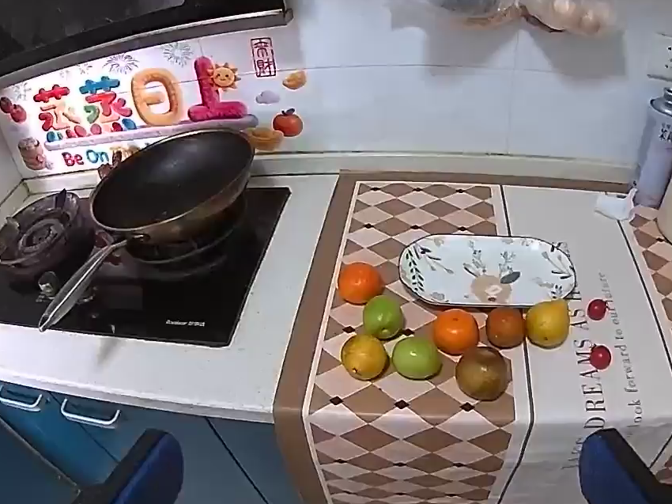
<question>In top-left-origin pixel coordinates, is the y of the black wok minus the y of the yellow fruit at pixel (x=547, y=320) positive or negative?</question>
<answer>Negative.</answer>
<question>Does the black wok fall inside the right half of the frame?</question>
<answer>No.</answer>
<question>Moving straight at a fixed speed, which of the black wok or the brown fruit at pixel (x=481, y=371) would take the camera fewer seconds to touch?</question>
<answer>The brown fruit.</answer>
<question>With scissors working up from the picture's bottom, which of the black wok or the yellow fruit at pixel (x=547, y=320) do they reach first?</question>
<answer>The yellow fruit.</answer>
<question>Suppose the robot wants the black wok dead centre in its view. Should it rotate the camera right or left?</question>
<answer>Left.</answer>
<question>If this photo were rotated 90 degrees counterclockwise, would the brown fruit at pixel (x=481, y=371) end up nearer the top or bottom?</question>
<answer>Top.</answer>
